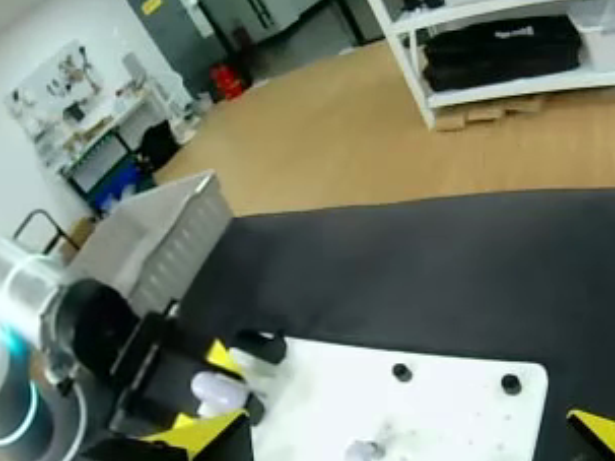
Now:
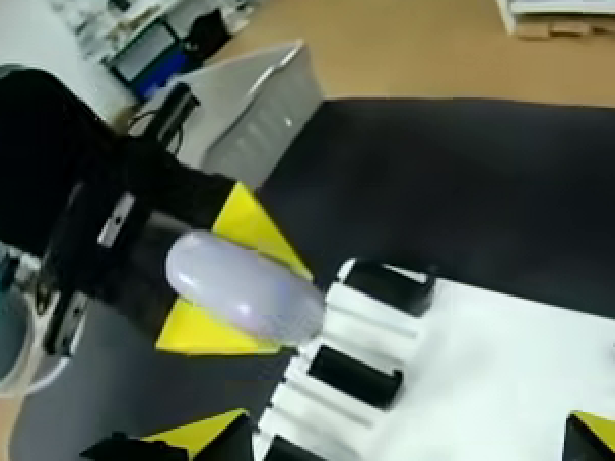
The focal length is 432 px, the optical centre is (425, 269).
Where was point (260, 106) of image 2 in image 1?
[183, 226]
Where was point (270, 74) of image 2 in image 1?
[189, 199]
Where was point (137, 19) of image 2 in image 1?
[91, 129]
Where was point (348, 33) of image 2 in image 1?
[285, 141]
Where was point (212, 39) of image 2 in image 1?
[161, 151]
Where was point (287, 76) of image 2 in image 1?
[202, 200]
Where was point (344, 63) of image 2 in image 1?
[279, 174]
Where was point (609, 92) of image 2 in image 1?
[521, 171]
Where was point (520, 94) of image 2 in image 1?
[440, 185]
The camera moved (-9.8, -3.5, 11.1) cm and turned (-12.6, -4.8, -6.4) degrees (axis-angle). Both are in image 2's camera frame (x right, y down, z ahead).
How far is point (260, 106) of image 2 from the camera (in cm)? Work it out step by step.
In image 1: (183, 226)
Lens distortion: too large to triangulate
Depth ~ 39.1 cm
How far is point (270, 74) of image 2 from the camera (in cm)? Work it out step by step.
In image 1: (189, 199)
Lens distortion: too large to triangulate
Depth ~ 38.8 cm
